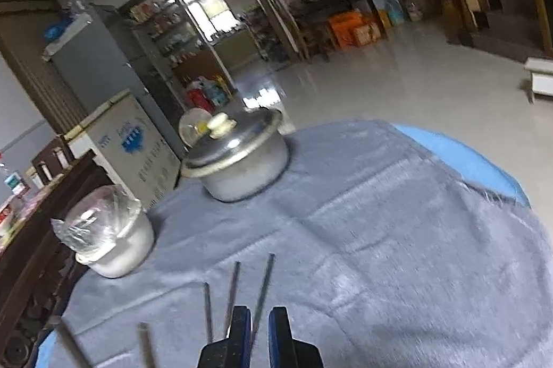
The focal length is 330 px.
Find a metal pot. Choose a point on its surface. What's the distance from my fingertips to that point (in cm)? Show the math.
Where the fingertips would meet: at (258, 320), depth ≈ 12.9 cm
Metal pot: at (242, 153), depth ≈ 53.6 cm
Forward = object depth - fingertip depth = 53.6 - 12.9 = 40.7 cm
Right of the fingertips ≈ -2.3 cm
Down from the fingertips ≈ -16.5 cm
Straight-line distance = √(forward² + right² + down²) = √(40.7² + (-2.3)² + (-16.5)²) = 44.0 cm
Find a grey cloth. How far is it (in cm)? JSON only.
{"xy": [422, 281], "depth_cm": 30.8}
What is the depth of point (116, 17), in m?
2.64
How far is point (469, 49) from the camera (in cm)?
208.9
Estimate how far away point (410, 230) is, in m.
0.37
